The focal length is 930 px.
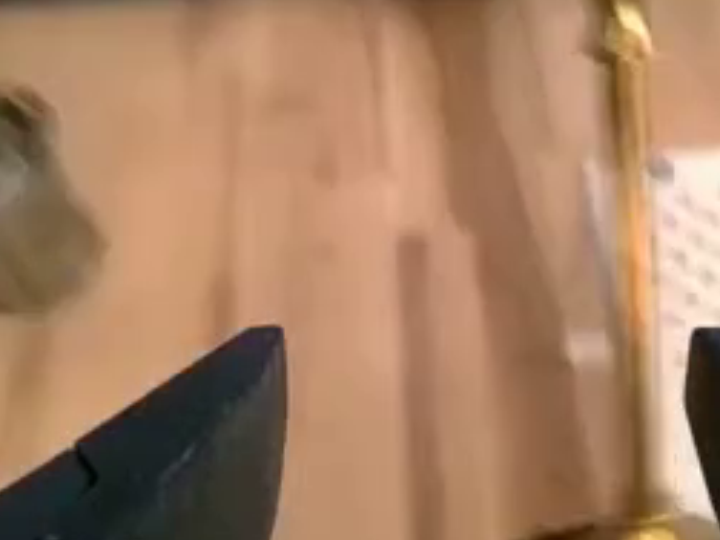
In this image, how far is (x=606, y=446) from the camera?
45.3cm

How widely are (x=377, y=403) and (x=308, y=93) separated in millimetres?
219

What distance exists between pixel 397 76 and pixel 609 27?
467 mm

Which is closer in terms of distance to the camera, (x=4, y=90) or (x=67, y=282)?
(x=67, y=282)

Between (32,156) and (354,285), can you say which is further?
(354,285)

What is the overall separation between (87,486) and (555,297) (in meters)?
0.448

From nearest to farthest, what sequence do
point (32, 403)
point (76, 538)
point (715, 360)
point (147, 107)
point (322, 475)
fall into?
point (76, 538)
point (715, 360)
point (322, 475)
point (32, 403)
point (147, 107)

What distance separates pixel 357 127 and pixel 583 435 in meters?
0.234

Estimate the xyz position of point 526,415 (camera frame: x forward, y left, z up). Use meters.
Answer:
(0.468, -0.084, -0.072)

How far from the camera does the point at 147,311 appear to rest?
1.715 ft

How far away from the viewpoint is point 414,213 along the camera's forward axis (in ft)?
1.763

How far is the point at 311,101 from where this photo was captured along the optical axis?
59.1 cm

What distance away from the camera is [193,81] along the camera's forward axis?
610 millimetres

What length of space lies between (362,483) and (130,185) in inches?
9.31

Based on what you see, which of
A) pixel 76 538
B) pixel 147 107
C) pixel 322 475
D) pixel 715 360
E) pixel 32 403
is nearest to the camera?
pixel 76 538

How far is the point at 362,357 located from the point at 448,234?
0.089 m

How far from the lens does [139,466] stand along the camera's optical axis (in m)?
0.073

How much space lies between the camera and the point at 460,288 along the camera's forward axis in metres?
0.509

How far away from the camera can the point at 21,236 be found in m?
0.481

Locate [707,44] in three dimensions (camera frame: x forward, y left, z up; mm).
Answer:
(581, -226, 146)

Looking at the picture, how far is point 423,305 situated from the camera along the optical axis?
1.662ft

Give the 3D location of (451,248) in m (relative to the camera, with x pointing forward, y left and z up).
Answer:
(0.523, -0.053, 0.013)

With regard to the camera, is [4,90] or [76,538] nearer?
[76,538]
